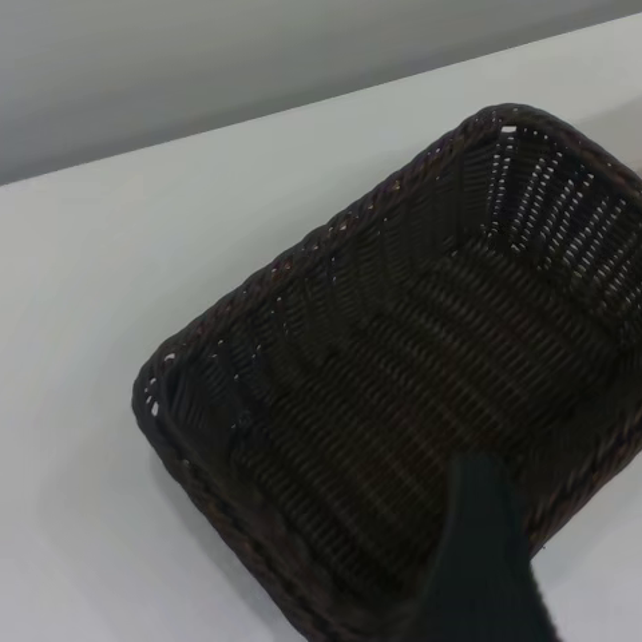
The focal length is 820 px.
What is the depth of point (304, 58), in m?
0.709
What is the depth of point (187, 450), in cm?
39.5
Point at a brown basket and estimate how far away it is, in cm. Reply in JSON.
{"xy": [512, 304], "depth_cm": 54.4}
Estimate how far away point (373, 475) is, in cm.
48.7
